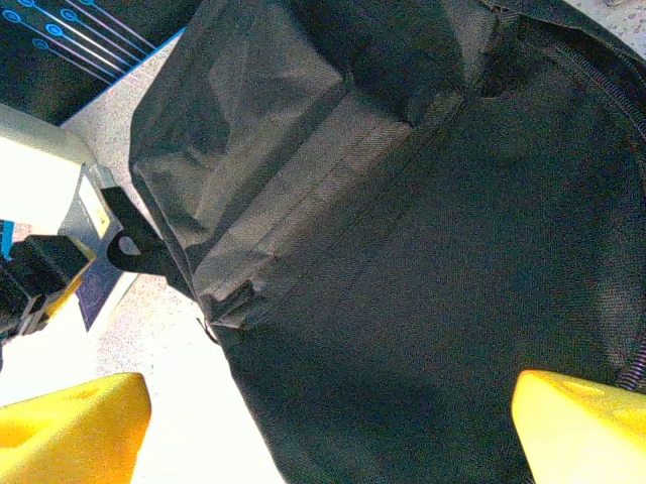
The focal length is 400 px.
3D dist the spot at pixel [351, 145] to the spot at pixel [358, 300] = 9.7 cm
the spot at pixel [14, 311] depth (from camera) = 34.3 cm
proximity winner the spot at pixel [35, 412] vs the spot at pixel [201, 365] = the spot at pixel [35, 412]
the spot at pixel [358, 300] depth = 25.4 cm
